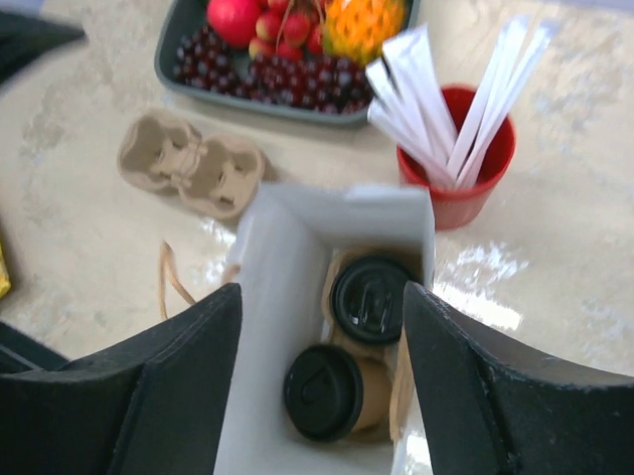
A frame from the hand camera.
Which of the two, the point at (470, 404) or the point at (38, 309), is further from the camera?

The point at (38, 309).

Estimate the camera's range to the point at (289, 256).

13.5 inches.

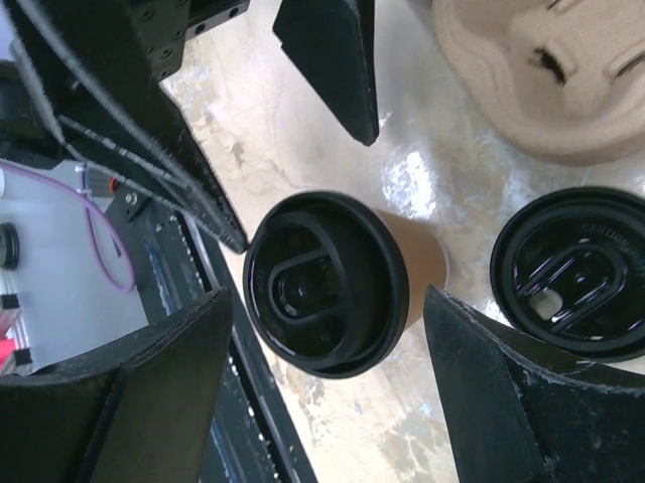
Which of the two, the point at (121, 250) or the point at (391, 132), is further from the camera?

The point at (121, 250).

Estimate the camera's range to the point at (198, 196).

5.7 inches.

